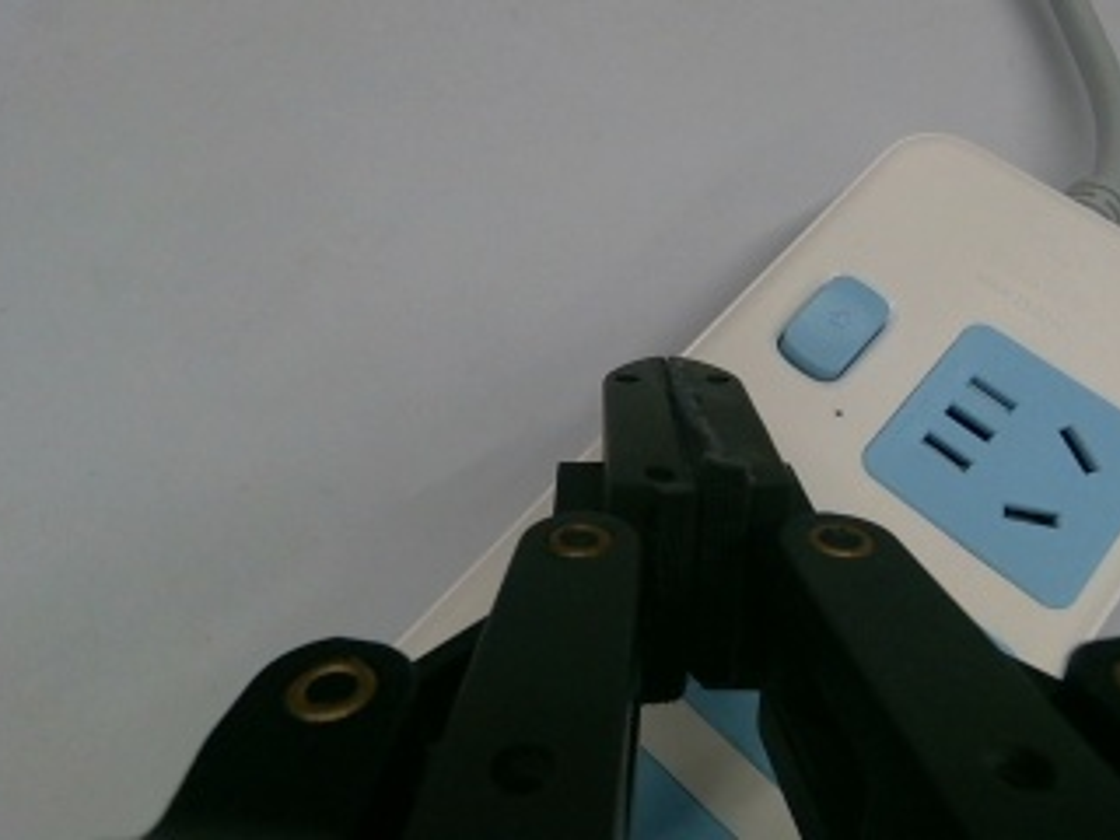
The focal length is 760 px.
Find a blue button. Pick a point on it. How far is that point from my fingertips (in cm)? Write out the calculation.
Where the fingertips would meet: pixel (680, 433), depth: about 11.2 cm
Blue button: pixel (838, 323), depth: about 12.0 cm
Ahead = object depth - fingertip depth = 12.0 - 11.2 = 0.8 cm
Right of the fingertips: about 2.6 cm
Down from the fingertips: about -1.7 cm
Total distance = sqrt(ahead^2 + right^2 + down^2) = sqrt(0.8^2 + 2.6^2 + (-1.7)^2) = 3.2 cm
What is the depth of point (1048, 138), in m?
0.174
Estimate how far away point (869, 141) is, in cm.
17.6
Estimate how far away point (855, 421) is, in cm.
11.5
